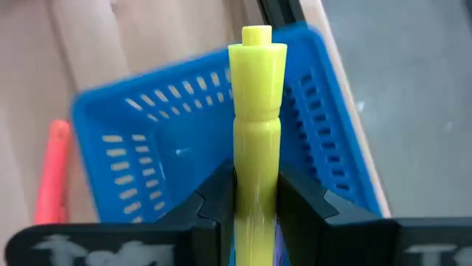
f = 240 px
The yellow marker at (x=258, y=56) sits 5.4 centimetres from the gripper's fingertips.
